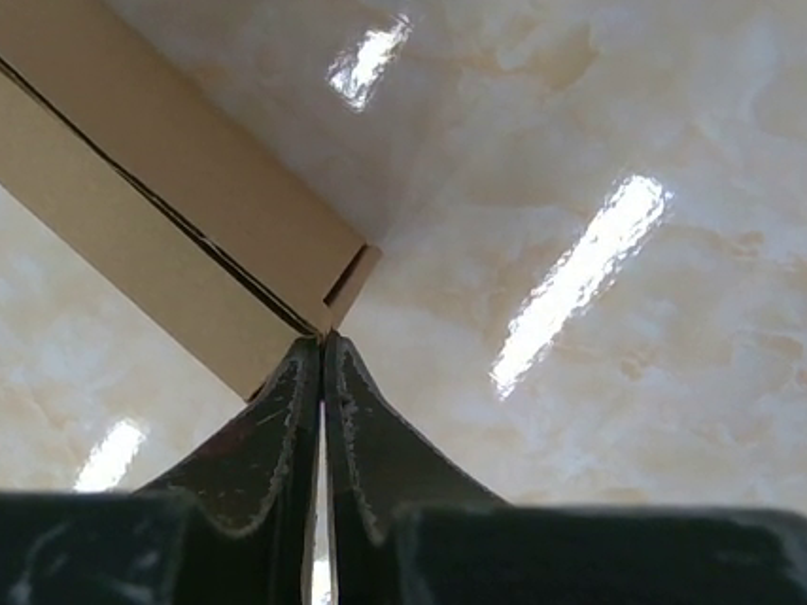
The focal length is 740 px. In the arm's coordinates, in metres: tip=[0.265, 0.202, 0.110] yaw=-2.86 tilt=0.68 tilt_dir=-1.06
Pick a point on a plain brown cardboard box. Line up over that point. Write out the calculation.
Plain brown cardboard box: at (25, 70)
Going straight down, the gripper lands at: (373, 263)
Error right in the image ≈ -0.067 m
Error up in the image ≈ 0.054 m
Image right, in the arm's axes = (cos(yaw), sin(yaw)) = (cos(-2.86), sin(-2.86)) = (-0.961, -0.278)
Image up, in the arm's axes = (-sin(yaw), cos(yaw)) = (0.278, -0.961)
Move = error right × image right + error up × image up = -0.067 × (-0.961, -0.278) + 0.054 × (0.278, -0.961) = (0.079, -0.033) m
New position = tip + move = (0.265, 0.202) + (0.079, -0.033) = (0.344, 0.169) m
Distance to move = √(0.079² + (-0.033)²) = 0.086 m
Lined up to begin with (within 0.02 m)? 0.086 ≥ 0.02, so no
